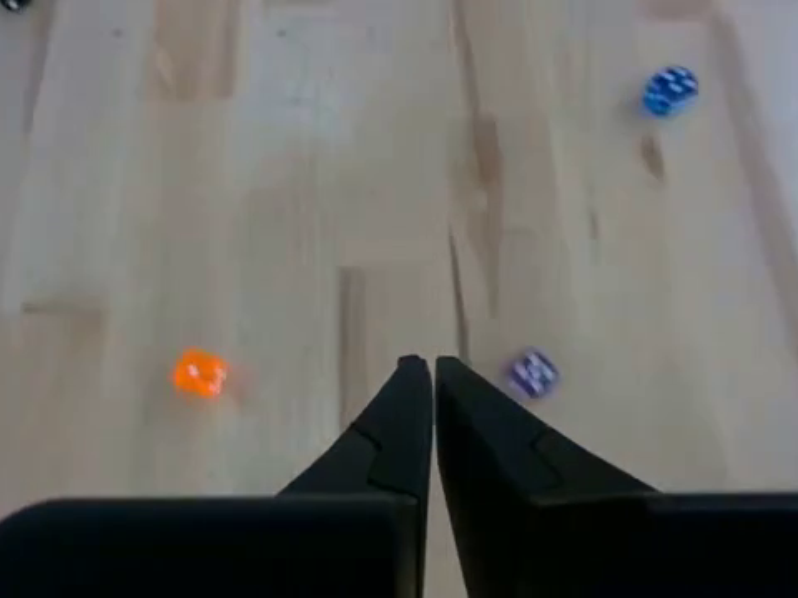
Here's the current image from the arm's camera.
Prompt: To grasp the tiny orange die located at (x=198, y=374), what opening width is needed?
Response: 1.8 centimetres.

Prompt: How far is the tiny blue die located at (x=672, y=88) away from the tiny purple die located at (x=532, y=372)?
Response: 12.7 centimetres.

